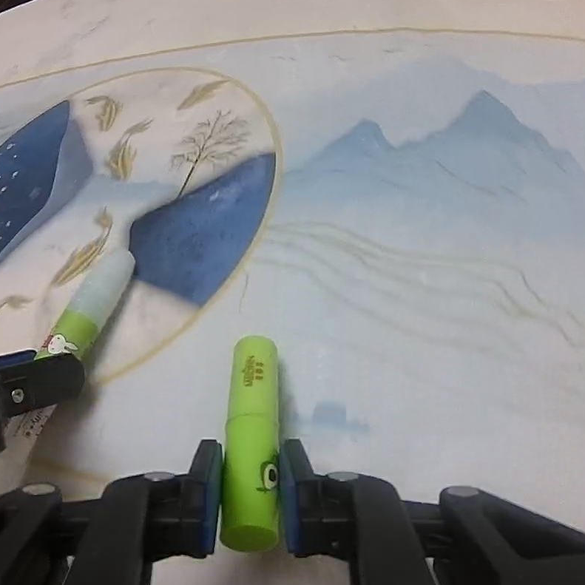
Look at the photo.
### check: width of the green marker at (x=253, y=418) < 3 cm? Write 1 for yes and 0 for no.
1

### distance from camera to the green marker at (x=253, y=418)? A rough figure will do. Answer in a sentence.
The scene depth at the green marker at (x=253, y=418) is 15 cm.

